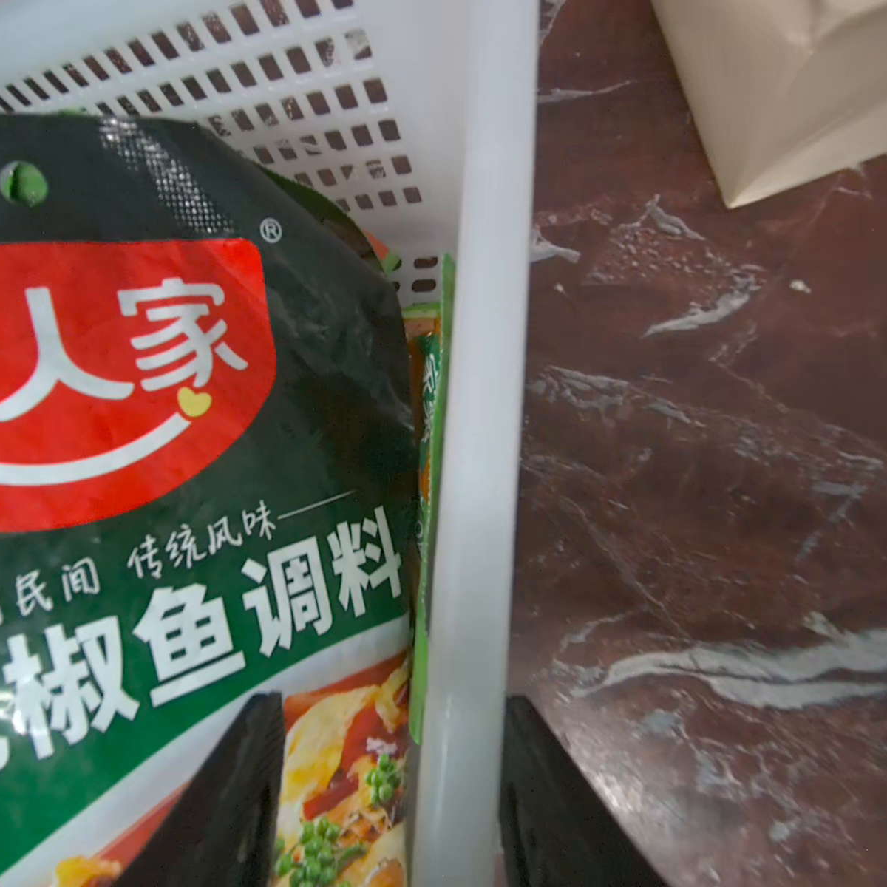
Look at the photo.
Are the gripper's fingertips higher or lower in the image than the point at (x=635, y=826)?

higher

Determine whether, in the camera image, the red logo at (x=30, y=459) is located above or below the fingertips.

above

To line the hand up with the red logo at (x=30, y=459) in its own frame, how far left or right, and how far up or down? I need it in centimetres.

left 6.6 cm, up 4.3 cm

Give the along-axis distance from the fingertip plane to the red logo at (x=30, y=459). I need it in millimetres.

roughly 18 mm

